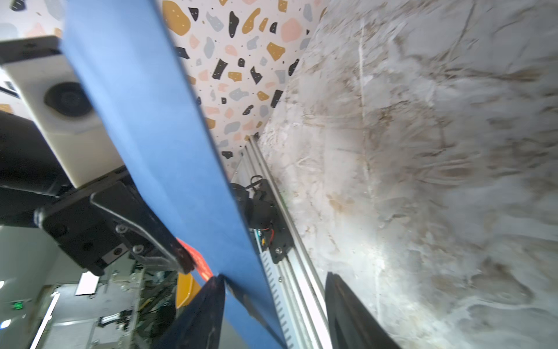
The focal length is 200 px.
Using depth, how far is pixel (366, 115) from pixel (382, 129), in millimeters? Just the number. 42
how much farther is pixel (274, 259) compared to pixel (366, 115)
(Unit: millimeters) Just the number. 93
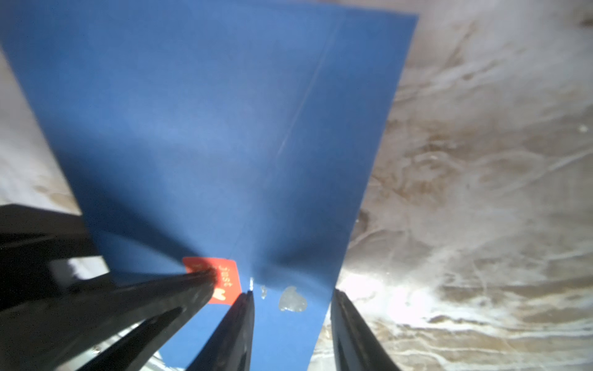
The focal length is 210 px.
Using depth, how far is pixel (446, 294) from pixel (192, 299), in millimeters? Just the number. 116
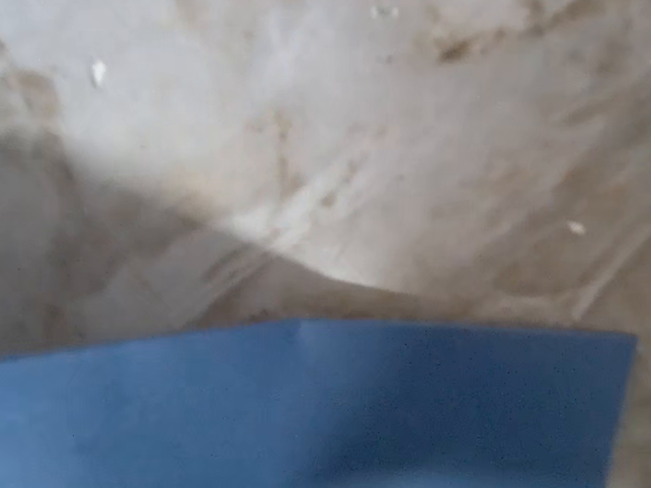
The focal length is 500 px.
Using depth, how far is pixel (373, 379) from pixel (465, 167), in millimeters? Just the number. 35
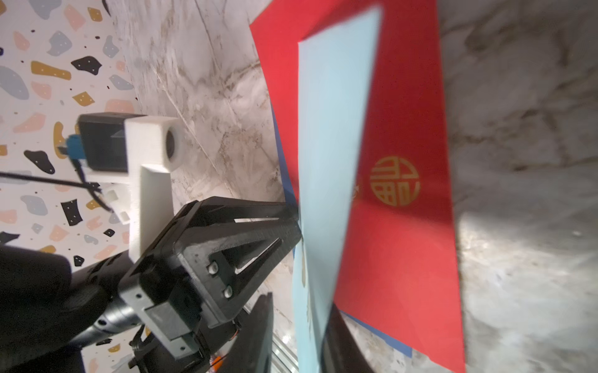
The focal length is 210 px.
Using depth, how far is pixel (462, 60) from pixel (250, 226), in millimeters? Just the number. 133
